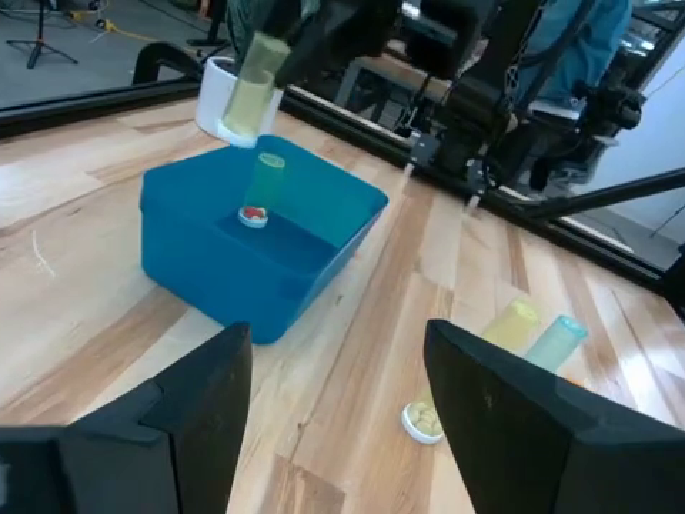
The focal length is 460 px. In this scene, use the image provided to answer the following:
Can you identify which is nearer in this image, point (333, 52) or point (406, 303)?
point (333, 52)

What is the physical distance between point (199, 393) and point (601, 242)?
808mm

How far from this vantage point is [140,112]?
0.514 m

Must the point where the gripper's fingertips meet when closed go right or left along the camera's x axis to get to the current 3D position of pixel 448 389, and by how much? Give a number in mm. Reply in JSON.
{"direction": "right", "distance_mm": 21}

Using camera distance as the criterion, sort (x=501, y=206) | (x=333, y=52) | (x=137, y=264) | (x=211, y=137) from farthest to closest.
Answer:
(x=501, y=206) > (x=211, y=137) > (x=137, y=264) > (x=333, y=52)

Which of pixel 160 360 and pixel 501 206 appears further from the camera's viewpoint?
pixel 501 206

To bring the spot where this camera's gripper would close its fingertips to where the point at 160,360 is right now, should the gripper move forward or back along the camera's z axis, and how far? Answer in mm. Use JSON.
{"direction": "forward", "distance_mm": 140}

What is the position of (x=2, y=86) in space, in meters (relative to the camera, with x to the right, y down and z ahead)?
(-1.805, -0.906, 2.287)

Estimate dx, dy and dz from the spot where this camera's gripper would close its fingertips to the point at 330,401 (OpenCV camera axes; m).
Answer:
(-0.008, 0.067, 0.169)

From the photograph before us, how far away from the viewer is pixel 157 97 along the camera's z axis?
55.2cm

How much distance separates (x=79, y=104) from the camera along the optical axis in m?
0.429

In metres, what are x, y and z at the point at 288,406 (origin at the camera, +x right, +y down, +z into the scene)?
(-0.031, 0.086, 0.262)

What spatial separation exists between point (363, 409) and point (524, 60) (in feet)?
1.717

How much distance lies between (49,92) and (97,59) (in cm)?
86.2

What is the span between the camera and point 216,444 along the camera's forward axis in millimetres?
76

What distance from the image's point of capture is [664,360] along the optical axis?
0.527m

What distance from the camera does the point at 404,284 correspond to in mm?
434

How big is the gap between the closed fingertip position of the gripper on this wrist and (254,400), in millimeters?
166

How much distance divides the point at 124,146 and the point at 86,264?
190mm

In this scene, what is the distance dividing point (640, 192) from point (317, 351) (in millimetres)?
578

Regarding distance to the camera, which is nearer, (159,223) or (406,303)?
(159,223)

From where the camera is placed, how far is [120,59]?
3353mm

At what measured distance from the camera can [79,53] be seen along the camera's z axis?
10.272 ft

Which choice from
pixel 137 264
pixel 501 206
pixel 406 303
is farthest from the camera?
pixel 501 206

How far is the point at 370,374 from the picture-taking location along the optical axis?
0.313 metres

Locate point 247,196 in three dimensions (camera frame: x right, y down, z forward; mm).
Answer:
(-85, -54, 407)

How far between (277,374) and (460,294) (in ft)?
0.788
